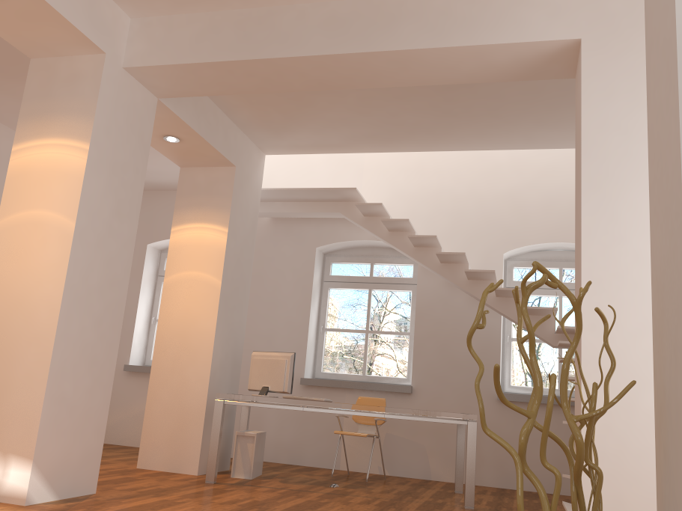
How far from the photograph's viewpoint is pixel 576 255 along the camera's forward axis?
4020mm

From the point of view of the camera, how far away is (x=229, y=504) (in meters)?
4.65

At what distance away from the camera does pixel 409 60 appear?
14.4ft

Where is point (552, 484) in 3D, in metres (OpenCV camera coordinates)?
(2.23, 2.42, 7.04)

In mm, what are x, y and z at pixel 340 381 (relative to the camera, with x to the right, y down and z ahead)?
(-9, 1483, 7805)

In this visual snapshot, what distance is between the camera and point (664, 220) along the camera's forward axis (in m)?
1.44

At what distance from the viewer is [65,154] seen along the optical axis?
4.52 m

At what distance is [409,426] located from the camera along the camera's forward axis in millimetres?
7561

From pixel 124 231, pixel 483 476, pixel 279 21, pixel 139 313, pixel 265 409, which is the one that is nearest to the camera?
pixel 279 21

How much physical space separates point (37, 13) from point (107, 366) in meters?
2.40

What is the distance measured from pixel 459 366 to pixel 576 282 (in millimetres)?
3756

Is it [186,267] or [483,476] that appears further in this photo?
[483,476]

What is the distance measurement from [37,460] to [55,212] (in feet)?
5.18

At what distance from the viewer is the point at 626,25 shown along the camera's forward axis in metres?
3.91

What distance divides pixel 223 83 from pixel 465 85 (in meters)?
1.99

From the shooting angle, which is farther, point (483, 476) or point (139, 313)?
point (139, 313)

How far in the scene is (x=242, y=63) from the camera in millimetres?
4613

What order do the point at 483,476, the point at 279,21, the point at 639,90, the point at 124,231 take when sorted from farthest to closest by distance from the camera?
1. the point at 483,476
2. the point at 124,231
3. the point at 279,21
4. the point at 639,90

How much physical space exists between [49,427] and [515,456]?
367cm

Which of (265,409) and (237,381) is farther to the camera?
(265,409)

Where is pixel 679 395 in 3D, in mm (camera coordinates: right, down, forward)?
(649, 268, 1275)

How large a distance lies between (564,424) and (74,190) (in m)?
5.47

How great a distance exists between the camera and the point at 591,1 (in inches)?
157
